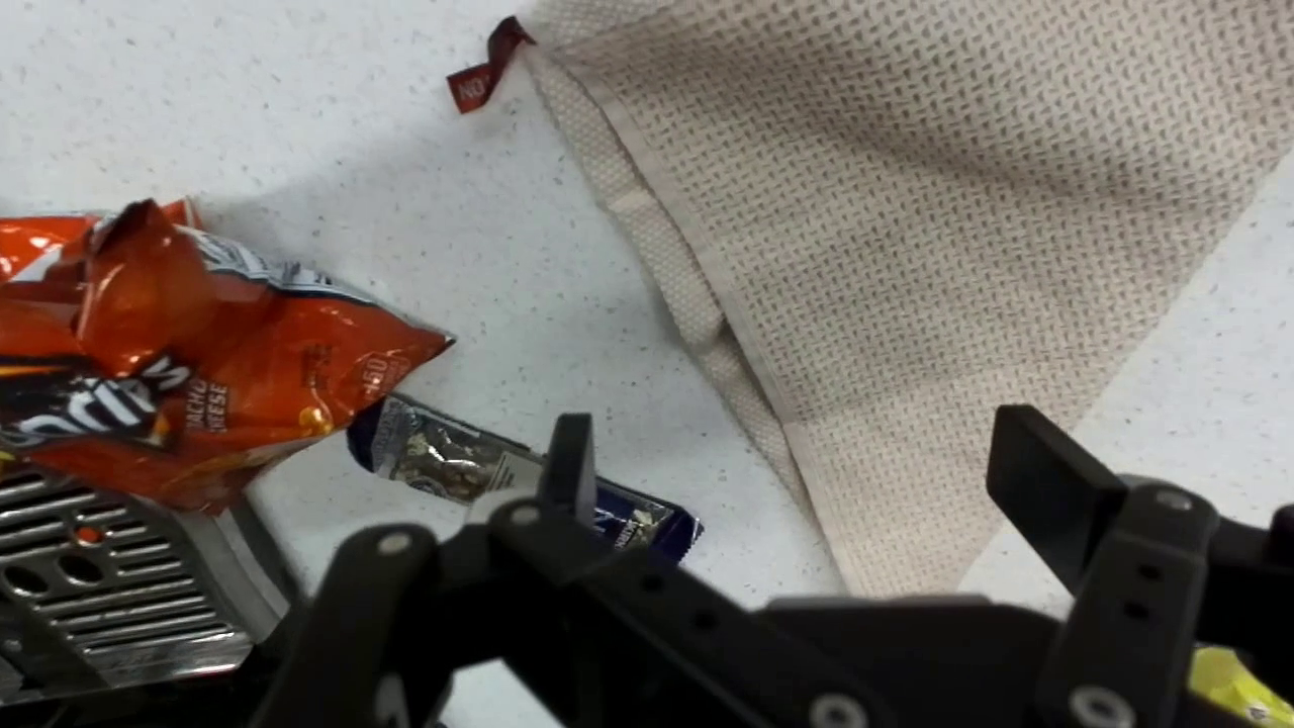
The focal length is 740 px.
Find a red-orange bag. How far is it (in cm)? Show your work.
Position in the image: (253, 349)
Endpoints: (135, 494), (241, 247)
Size in the image = √((241 − 135)² + (494 − 247)²) = 269 px
Actual size ≈ 9.4 cm
Depth = focal length × actual size / size in the image = 740 × 9.4 / 269 = 25.9 cm
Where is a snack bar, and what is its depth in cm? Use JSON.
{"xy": [449, 455], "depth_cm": 31.8}
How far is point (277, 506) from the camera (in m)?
0.361
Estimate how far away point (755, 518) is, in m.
0.345
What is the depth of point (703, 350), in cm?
29.4
